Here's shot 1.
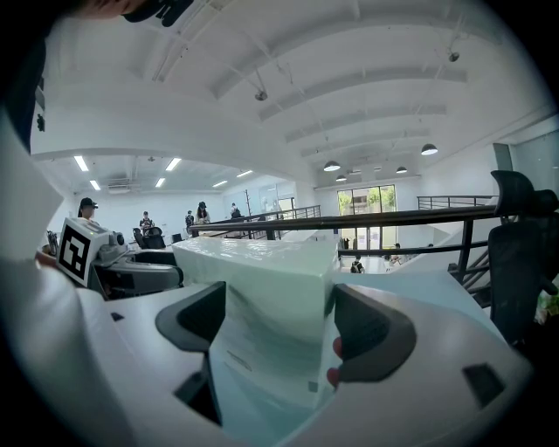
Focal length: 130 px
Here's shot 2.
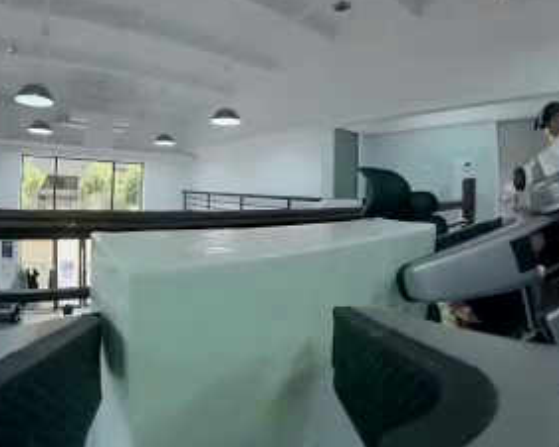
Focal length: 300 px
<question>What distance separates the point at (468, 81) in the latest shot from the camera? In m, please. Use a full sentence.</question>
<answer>The camera sees the point at (468, 81) in the latest shot at a depth of 3.30 metres.</answer>
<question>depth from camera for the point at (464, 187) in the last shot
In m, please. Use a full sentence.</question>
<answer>The point at (464, 187) in the last shot is at a depth of 3.52 metres.</answer>
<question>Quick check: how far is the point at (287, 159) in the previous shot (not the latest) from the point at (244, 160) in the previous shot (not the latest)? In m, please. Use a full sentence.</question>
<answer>The distance separating the point at (287, 159) in the previous shot (not the latest) and the point at (244, 160) in the previous shot (not the latest) is roughly 2.06 metres.</answer>
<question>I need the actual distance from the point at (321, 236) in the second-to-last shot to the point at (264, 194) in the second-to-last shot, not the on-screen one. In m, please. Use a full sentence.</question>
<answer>Measured point to point, the point at (321, 236) in the second-to-last shot and the point at (264, 194) in the second-to-last shot are 4.50 metres apart.</answer>
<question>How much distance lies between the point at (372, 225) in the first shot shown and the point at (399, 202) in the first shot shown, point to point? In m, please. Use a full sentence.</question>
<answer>The actual distance between the point at (372, 225) in the first shot shown and the point at (399, 202) in the first shot shown is close to 7.51 metres.</answer>
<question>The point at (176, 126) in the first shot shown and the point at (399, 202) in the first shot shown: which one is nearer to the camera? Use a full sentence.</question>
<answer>Looking at the point at (176, 126) in the first shot shown and the point at (399, 202) in the first shot shown, the camera sits closer to the point at (176, 126) in the first shot shown.</answer>
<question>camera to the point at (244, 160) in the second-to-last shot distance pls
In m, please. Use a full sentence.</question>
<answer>Looking through the camera, the point at (244, 160) in the second-to-last shot is about 3.06 metres away.</answer>
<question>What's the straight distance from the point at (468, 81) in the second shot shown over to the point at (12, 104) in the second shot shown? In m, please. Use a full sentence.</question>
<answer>The vector from the point at (468, 81) in the second shot shown to the point at (12, 104) in the second shot shown has a length of 8.24 metres.</answer>
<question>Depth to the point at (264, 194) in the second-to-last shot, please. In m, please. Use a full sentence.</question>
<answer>The depth at the point at (264, 194) in the second-to-last shot is 6.33 metres.</answer>
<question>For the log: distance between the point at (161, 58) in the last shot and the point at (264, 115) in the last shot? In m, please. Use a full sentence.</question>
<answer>The 3D distance between the point at (161, 58) in the last shot and the point at (264, 115) in the last shot comes to 2.36 metres.</answer>
